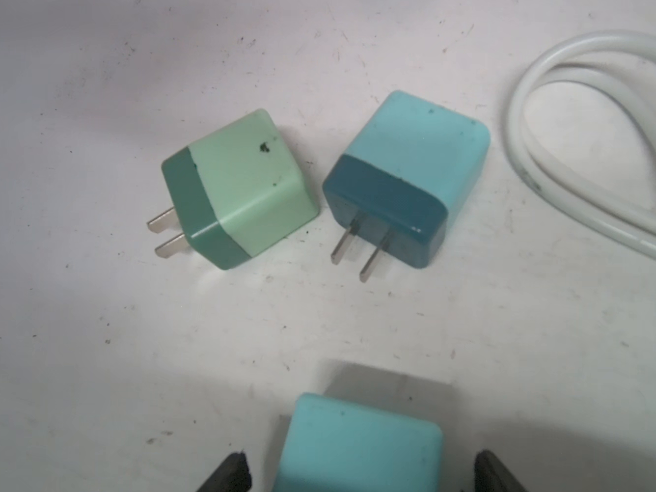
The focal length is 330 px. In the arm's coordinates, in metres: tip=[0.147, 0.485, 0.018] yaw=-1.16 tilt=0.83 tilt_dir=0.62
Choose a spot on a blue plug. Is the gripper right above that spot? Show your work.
Blue plug: at (404, 178)
Going straight down, the gripper lands at: (356, 468)
Gap right in the picture ≈ 0.019 m
Gap up in the picture ≈ 0.079 m
Picture right, in the arm's axes = (cos(yaw), sin(yaw)) = (cos(-1.16), sin(-1.16)) = (0.399, -0.917)
Picture up, in the arm's axes = (-sin(yaw), cos(yaw)) = (0.917, 0.399)
Move = gap right × picture right + gap up × picture up = 0.019 × (0.399, -0.917) + 0.079 × (0.917, 0.399) = (0.080, 0.014) m
Goal = tip + move = (0.147, 0.485) + (0.080, 0.014) = (0.227, 0.499) m
Length of the move = √(0.080² + 0.014²) = 0.081 m
Lined up (within 0.02 m)? 0.081 ≥ 0.02, so no
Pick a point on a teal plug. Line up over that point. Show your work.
Teal plug: at (354, 479)
Going straight down, the gripper lands at: (356, 468)
Gap right in the picture ≈ 0.004 m
Gap up in the picture ≈ 0.001 m
Picture right, in the arm's axes = (cos(yaw), sin(yaw)) = (cos(-1.16), sin(-1.16)) = (0.399, -0.917)
Picture up, in the arm's axes = (-sin(yaw), cos(yaw)) = (0.917, 0.399)
Move = gap right × picture right + gap up × picture up = 0.004 × (0.399, -0.917) + 0.001 × (0.917, 0.399) = (0.003, -0.003) m
Goal = tip + move = (0.147, 0.485) + (0.003, -0.003) = (0.150, 0.482) m
Length of the move = √(0.003² + (-0.003)²) = 0.004 m
Lined up already (within 0.02 m)? 0.004 < 0.02, so yes
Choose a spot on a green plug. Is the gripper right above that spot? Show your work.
Green plug: at (243, 193)
Going straight down, the gripper lands at: (356, 468)
Gap right in the picture ≈ -0.035 m
Gap up in the picture ≈ 0.081 m
Picture right, in the arm's axes = (cos(yaw), sin(yaw)) = (cos(-1.16), sin(-1.16)) = (0.399, -0.917)
Picture up, in the arm's axes = (-sin(yaw), cos(yaw)) = (0.917, 0.399)
Move = gap right × picture right + gap up × picture up = -0.035 × (0.399, -0.917) + 0.081 × (0.917, 0.399) = (0.060, 0.064) m
Goal = tip + move = (0.147, 0.485) + (0.060, 0.064) = (0.207, 0.549) m
Length of the move = √(0.060² + 0.064²) = 0.088 m
Lined up (within 0.02 m)? 0.088 ≥ 0.02, so no
